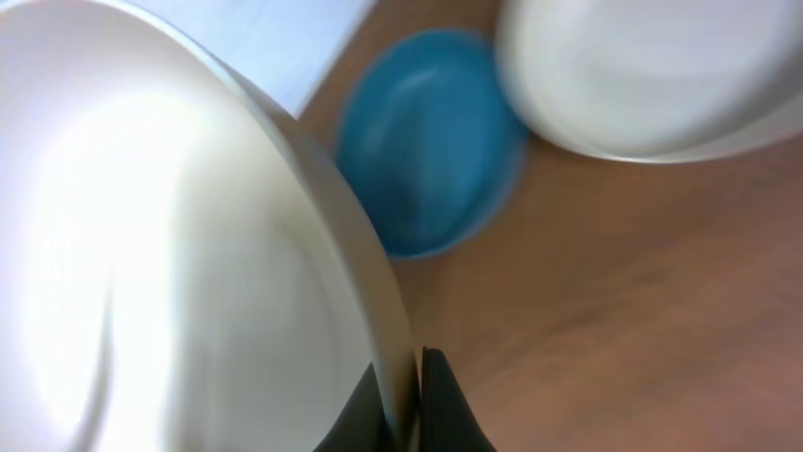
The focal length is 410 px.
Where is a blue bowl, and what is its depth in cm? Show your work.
Location: (433, 133)
Edge pixels: (386, 53), (478, 229)
Size in the image = √((478 - 386)² + (229 - 53)²) = 199 px
Actual size ≈ 19.1 cm
Distance = focal length · actual size / size in the image = 410 · 19.1 / 199 = 39.4 cm
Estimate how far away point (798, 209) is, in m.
0.233
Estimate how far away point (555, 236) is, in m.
0.321
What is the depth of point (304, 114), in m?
0.551
